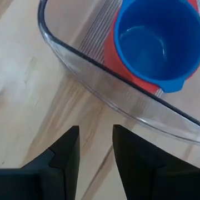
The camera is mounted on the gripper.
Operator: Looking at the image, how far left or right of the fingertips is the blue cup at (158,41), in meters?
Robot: Right: 0.077 meters
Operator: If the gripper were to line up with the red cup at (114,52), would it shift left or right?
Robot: Right
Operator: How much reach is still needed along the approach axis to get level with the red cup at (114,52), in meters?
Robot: 0.069 meters
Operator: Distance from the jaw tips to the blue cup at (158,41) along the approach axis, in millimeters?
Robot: 112 millimeters
